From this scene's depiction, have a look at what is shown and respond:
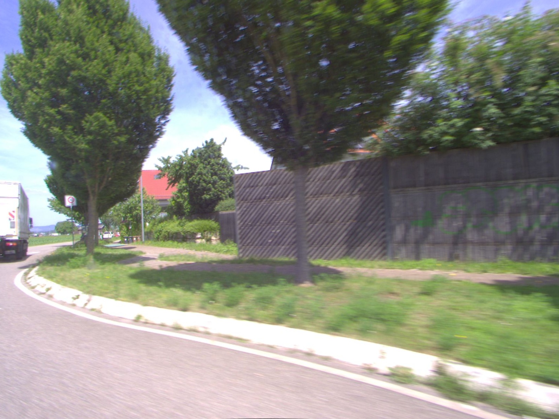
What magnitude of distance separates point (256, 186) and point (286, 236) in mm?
1864

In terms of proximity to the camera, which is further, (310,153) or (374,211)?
(374,211)

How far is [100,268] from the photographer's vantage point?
31.5 feet

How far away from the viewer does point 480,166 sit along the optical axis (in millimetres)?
9028

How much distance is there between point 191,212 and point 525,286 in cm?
2214

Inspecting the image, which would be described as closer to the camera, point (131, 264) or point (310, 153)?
point (310, 153)

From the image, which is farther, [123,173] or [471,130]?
[123,173]

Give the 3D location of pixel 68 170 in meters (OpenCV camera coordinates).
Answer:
(-6.54, -1.15, 10.37)

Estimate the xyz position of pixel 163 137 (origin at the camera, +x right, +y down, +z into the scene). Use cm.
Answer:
(-407, -242, 1192)

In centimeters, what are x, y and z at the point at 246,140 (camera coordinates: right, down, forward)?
(-62, -124, 639)

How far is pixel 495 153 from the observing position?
8.89 m

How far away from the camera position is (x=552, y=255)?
8455mm

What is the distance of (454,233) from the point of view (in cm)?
926

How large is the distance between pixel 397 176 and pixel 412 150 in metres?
0.77

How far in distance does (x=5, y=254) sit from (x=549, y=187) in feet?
71.3

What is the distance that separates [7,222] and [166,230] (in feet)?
38.1

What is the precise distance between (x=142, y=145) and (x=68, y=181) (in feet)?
8.33

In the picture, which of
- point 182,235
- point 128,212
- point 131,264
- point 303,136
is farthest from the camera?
point 128,212

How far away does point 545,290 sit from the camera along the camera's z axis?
575 centimetres

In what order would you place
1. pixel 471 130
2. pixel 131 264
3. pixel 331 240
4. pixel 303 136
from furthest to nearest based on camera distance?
1. pixel 131 264
2. pixel 331 240
3. pixel 471 130
4. pixel 303 136

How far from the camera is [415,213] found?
31.6 ft

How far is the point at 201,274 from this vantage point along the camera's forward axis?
822 centimetres

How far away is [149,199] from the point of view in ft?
144
